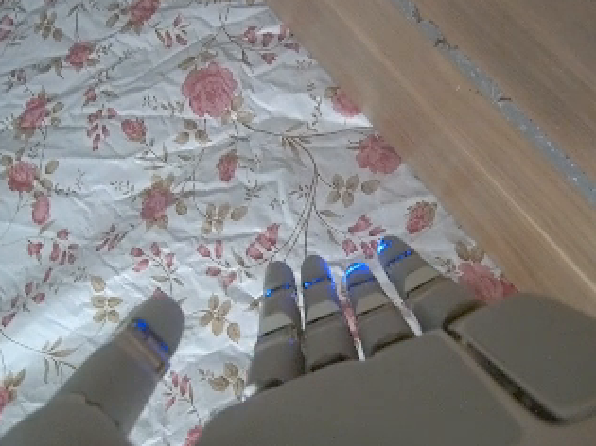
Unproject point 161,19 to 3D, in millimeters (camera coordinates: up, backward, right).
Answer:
(298, -716, -217)

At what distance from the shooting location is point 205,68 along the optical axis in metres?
0.670

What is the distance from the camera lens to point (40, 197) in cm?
68.3

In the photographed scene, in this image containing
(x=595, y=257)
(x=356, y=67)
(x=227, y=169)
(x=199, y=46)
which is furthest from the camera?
(x=199, y=46)

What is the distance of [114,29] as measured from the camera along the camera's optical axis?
0.734 m

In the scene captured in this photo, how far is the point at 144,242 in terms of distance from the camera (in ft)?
2.022

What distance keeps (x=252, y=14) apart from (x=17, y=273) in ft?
1.690

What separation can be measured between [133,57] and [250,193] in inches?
11.99

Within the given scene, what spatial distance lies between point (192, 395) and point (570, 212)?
45.8 centimetres

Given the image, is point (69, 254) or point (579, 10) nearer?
point (579, 10)

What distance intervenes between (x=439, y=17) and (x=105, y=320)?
548 millimetres

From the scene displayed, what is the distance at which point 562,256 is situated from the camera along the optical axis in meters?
0.348

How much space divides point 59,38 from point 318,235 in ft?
1.846

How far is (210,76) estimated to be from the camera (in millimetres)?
665

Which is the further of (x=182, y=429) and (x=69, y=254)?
(x=69, y=254)

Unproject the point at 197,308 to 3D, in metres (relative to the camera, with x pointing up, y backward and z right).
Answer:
(-0.108, -0.569, -0.134)

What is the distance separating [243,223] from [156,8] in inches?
15.05

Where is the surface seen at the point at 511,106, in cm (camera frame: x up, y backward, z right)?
(7.0, -28.2, 14.3)

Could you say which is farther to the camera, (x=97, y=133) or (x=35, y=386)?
(x=97, y=133)

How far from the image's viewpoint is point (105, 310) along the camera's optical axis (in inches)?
23.89

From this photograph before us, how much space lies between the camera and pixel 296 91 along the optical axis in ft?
2.065

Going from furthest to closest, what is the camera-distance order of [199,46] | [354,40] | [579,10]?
[199,46], [354,40], [579,10]

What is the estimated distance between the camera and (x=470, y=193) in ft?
1.440
